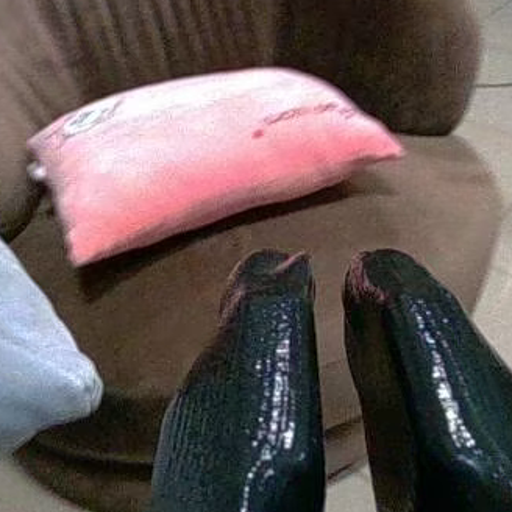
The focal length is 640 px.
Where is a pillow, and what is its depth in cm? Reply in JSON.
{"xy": [156, 161], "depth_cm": 67.5}
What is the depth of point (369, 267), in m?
0.089
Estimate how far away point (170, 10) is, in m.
0.957
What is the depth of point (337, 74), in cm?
99.1
